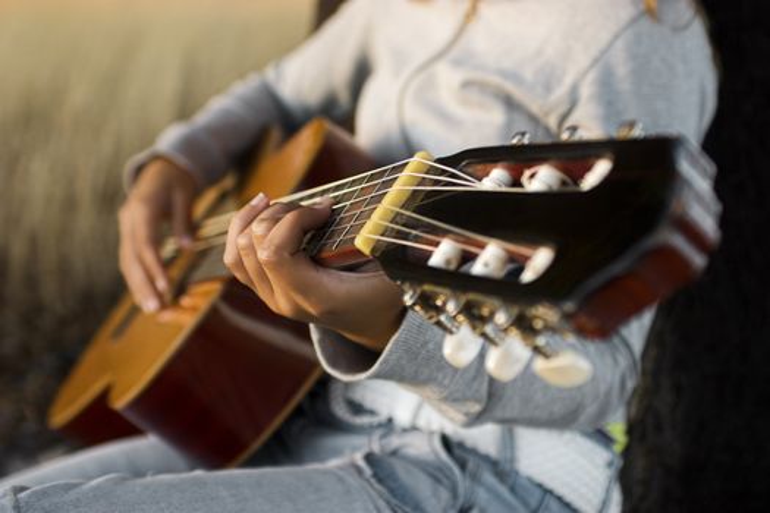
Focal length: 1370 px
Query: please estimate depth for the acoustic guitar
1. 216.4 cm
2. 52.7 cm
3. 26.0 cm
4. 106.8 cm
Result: 4.
